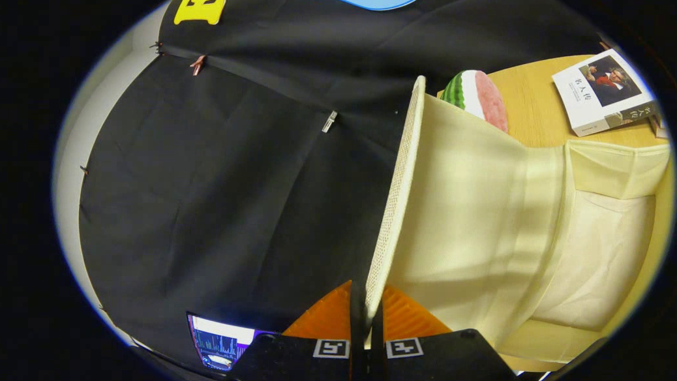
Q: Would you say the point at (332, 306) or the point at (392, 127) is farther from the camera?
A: point at (392, 127)
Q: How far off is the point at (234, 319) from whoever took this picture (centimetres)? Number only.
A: 63.3
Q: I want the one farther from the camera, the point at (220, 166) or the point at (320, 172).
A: point at (320, 172)
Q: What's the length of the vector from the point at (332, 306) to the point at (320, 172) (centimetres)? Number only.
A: 74.1
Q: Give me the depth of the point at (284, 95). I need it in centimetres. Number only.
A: 78.4
